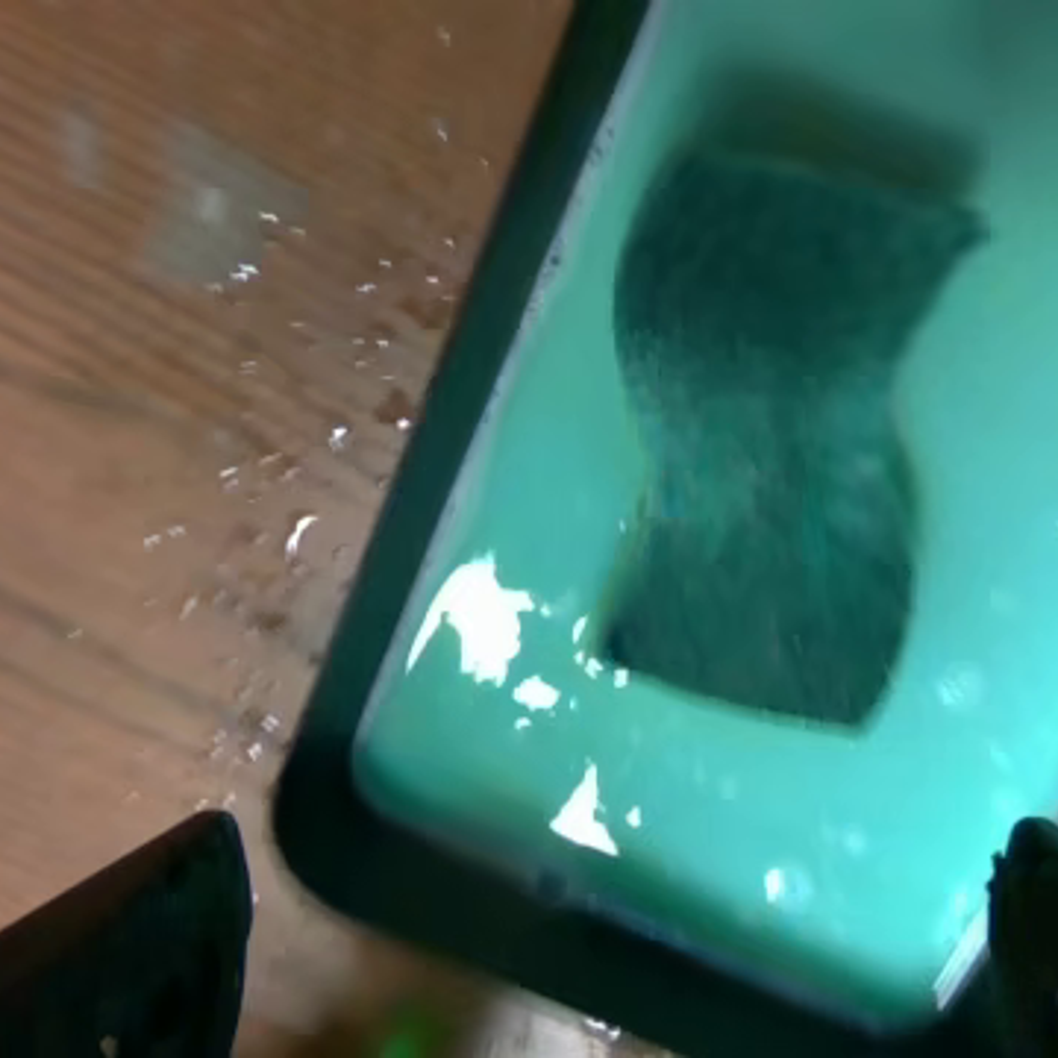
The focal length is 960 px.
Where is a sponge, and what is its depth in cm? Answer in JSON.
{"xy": [786, 254], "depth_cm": 20.5}
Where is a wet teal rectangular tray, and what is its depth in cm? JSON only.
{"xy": [645, 847], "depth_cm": 25.2}
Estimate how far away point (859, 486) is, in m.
0.216
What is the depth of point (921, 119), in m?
0.198
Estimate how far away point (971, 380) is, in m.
0.212
